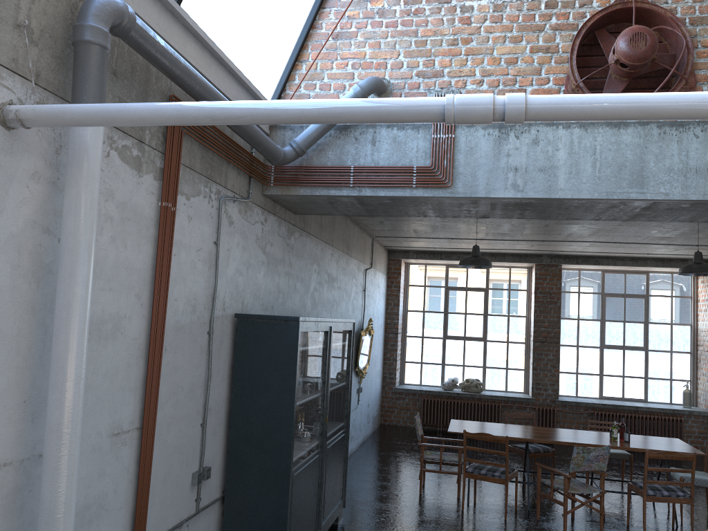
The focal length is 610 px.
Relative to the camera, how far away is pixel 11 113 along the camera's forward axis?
262 centimetres

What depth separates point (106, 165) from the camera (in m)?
3.38

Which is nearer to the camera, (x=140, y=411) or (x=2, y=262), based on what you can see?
(x=2, y=262)

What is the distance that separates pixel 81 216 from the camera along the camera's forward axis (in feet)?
9.17

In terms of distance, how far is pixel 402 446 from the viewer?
37.1ft

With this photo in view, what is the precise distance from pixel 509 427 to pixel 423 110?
7246mm

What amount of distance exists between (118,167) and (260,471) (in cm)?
274

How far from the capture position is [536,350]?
13129 mm

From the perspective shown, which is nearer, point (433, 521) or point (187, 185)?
point (187, 185)

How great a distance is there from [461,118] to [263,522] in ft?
12.8

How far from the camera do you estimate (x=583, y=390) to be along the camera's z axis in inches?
535

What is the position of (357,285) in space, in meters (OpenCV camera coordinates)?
(0.07, 0.34, 10.52)

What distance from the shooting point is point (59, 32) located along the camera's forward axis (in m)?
2.97

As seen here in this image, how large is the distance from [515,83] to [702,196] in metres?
1.84

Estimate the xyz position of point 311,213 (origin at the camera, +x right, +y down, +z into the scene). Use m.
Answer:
(-0.46, -0.57, 6.69)

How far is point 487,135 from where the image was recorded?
541 centimetres

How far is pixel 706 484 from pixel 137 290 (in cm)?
735

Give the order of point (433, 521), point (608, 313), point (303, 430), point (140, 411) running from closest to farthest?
point (140, 411), point (303, 430), point (433, 521), point (608, 313)

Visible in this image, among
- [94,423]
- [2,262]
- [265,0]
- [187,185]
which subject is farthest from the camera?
[265,0]

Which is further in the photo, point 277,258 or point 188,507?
point 277,258

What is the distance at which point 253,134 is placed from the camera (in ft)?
15.6

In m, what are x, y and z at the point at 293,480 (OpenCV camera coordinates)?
(-0.50, 1.78, 5.09)

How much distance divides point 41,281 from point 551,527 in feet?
21.1
